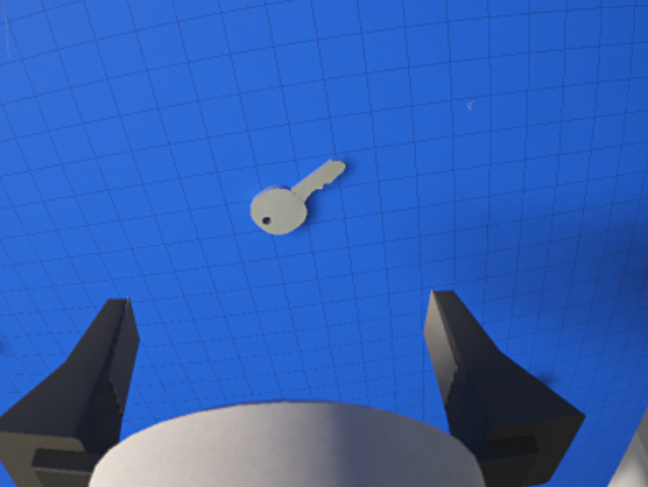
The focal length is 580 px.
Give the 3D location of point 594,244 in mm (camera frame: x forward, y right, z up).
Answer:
(269, 134, -2)

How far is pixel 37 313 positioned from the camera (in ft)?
0.898

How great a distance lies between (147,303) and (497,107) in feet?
0.599

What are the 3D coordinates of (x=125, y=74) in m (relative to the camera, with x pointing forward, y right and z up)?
(0.201, -0.073, 0.062)

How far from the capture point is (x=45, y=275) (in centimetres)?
25.9

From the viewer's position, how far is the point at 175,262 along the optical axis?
0.845 ft

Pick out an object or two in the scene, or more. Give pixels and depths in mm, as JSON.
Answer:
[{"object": "key", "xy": [291, 199], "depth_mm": 237}]

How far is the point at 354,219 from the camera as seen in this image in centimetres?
24.9

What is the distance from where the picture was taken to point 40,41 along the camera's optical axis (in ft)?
0.622

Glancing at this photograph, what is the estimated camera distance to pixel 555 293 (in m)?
0.287

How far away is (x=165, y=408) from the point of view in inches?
12.82

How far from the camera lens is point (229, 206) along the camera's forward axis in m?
0.241
